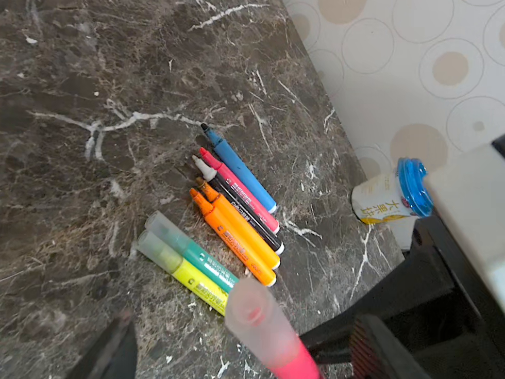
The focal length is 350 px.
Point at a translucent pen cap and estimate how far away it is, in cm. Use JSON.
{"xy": [257, 322], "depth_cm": 11.0}
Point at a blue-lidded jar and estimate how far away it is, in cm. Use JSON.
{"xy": [391, 197], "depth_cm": 53.5}
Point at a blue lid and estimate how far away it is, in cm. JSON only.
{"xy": [411, 171], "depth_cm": 53.0}
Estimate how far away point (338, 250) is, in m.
0.489
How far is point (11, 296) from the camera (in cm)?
19.1
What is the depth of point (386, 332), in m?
0.084
